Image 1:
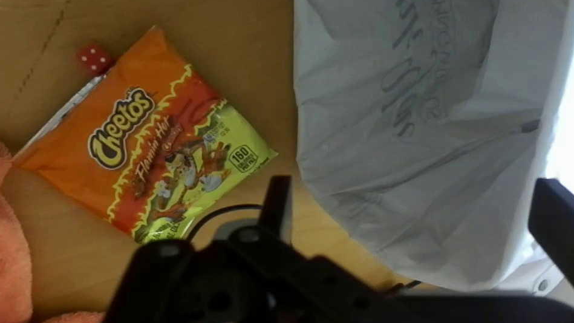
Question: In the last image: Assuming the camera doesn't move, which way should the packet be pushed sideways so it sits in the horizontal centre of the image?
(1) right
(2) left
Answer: (1) right

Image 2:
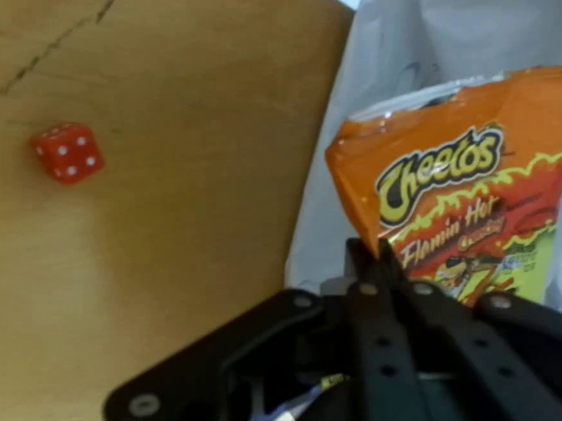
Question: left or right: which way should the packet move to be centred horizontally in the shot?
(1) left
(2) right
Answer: (1) left

